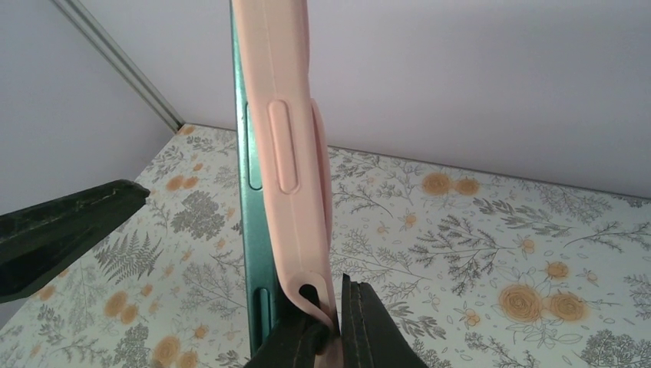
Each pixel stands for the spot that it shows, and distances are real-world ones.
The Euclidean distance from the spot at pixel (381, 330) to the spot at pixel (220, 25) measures 50 centimeters.
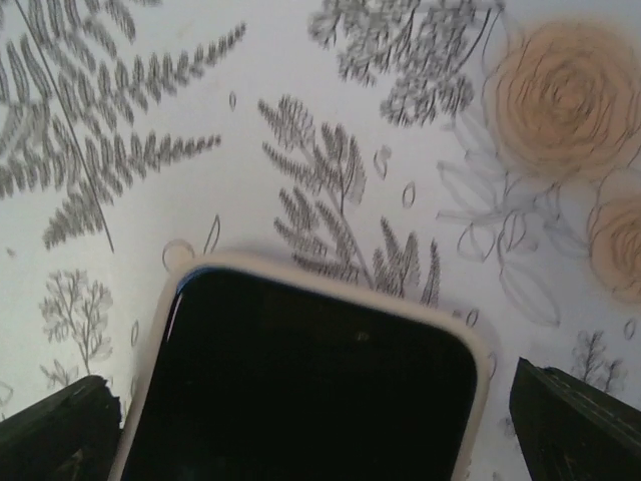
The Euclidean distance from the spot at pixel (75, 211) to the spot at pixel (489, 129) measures 10 centimeters.
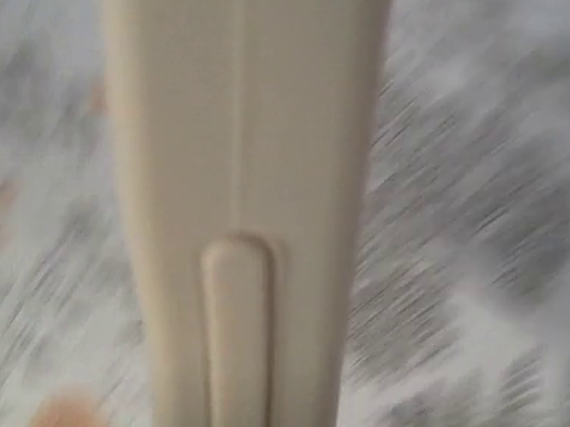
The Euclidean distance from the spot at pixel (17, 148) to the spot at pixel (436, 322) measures 19 centimeters.
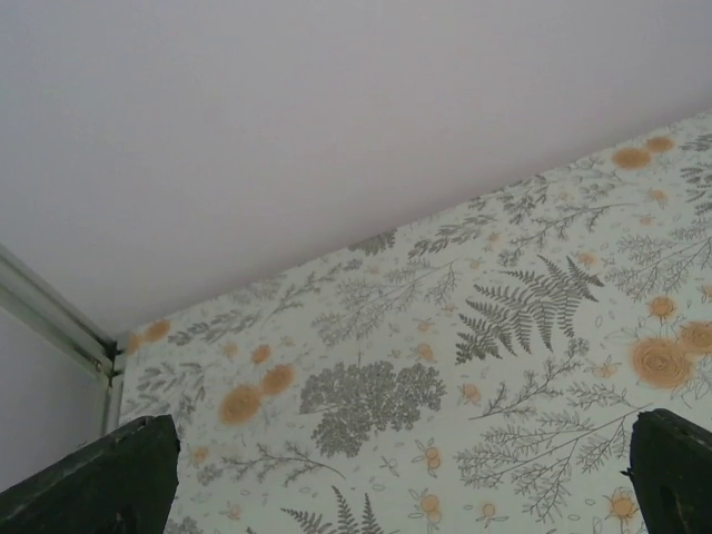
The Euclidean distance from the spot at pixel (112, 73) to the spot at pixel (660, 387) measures 49 centimeters.
